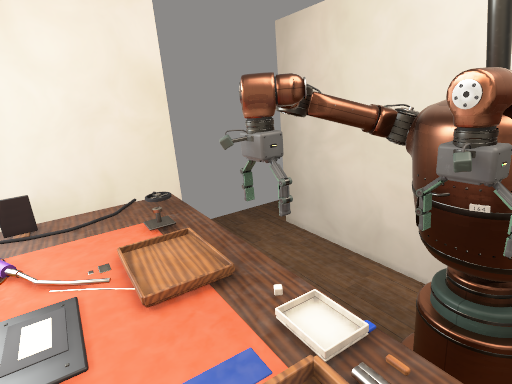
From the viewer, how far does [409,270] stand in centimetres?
209.9

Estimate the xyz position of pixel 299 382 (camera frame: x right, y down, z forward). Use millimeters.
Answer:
(72, 316, 534)

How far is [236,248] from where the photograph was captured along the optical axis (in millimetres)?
1098

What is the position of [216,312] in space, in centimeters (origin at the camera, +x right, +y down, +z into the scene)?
(-9.4, 28.7, 76.8)

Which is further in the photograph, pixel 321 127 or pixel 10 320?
pixel 321 127

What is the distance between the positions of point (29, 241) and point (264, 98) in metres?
1.199

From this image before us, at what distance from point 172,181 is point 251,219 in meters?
1.333

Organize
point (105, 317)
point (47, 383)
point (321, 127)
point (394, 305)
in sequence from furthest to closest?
point (321, 127), point (394, 305), point (105, 317), point (47, 383)

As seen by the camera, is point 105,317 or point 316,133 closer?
point 105,317

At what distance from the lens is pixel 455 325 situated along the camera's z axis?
1019 mm

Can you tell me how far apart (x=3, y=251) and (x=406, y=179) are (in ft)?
6.726

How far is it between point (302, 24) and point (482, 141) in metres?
2.249

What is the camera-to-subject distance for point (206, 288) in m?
0.870

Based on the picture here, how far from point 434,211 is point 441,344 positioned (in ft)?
1.495

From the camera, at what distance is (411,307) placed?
1821 millimetres

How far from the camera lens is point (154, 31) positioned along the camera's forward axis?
1898 mm

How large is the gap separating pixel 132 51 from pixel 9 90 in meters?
0.650

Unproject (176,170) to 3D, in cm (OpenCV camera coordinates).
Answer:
(-52.8, -14.3, 213.9)

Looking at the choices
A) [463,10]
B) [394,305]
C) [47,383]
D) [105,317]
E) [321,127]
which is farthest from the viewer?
[321,127]

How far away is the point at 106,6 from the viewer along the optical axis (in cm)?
174.7

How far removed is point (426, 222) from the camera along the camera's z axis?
655mm

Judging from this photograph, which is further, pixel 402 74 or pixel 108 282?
pixel 402 74

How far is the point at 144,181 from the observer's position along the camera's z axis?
2.043 meters
